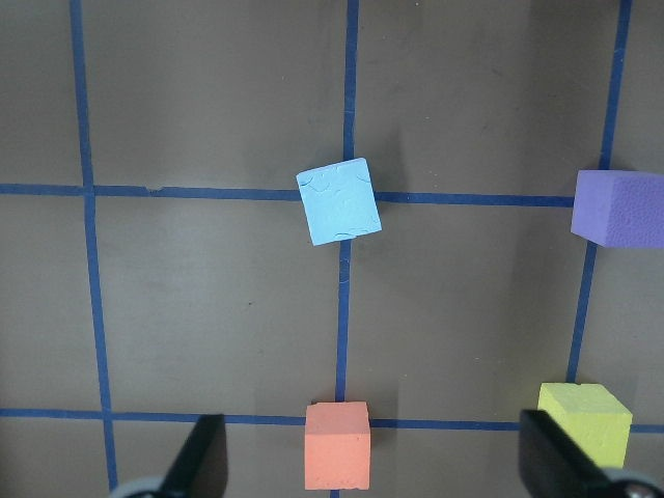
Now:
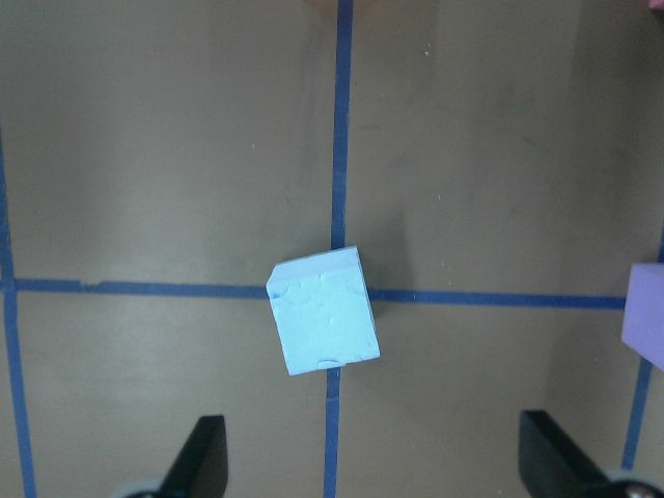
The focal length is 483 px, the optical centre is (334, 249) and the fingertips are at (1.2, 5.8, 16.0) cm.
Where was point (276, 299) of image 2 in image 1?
[303, 186]
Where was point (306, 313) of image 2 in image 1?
[326, 197]
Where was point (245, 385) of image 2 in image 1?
[275, 269]
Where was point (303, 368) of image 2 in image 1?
[324, 240]
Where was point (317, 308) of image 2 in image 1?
[334, 193]
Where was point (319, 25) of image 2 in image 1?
out of view
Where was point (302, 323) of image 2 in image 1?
[323, 204]
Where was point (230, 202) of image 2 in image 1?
[264, 123]
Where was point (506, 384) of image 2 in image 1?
[481, 268]
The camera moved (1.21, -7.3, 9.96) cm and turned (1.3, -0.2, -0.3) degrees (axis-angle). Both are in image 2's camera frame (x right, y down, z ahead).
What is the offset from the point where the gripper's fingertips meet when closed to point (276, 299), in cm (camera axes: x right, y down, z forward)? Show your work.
In image 1: (303, 186)
Lens distortion: small
Without the rotation = (303, 186) rotated by (-1.3, 0.2, 0.3) degrees = (305, 197)
Shift in y = 197 - 299 = -102 px
Pixels from centre = 197 - 249 = -52 px
Depth = (focal length * move down - pixels from centre * move ahead) / shift = (483 * (-7.3) - (-52) * 9.96) / (-102) = (-3525.9 - (-517.92)) / (-102) = -3007.98 / (-102) = 29.5 cm
Right of the camera = (x - centre x) * depth / focal length = (276 - 334) * 29.5 / 483 = -3.5 cm
Down from the camera = (y - centre y) * depth / focal length = (299 - 249) * 29.5 / 483 = 3.1 cm
From the fingertips = (right, down, depth) - fingertips = (-3.5, 3.1, 29.5) - (1.2, 5.8, 16.0) = (-4.7, -2.7, 13.5) cm
If I closed now, would that point be between the fingertips? no
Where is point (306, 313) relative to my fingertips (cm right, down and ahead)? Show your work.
In image 1: (326, 197)
Lens distortion: small
Without the rotation = (326, 197) rotated by (-1.3, 0.2, 0.3) degrees = (328, 208)
Shift in y = 208 - 313 = -105 px
Pixels from centre = 208 - 249 = -41 px
Depth = (focal length * move down - pixels from centre * move ahead) / shift = (483 * (-7.3) - (-41) * 9.96) / (-105) = (-3525.9 - (-408.36)) / (-105) = -3117.54 / (-105) = 29.7 cm
Right of the camera = (x - centre x) * depth / focal length = (306 - 334) * 29.7 / 483 = -1.7 cm
Down from the camera = (y - centre y) * depth / focal length = (313 - 249) * 29.7 / 483 = 3.9 cm
From the fingertips = (right, down, depth) - fingertips = (-1.7, 3.9, 29.7) - (1.2, 5.8, 16.0) = (-2.9, -1.9, 13.7) cm
If I closed now, would that point be between the fingertips? no
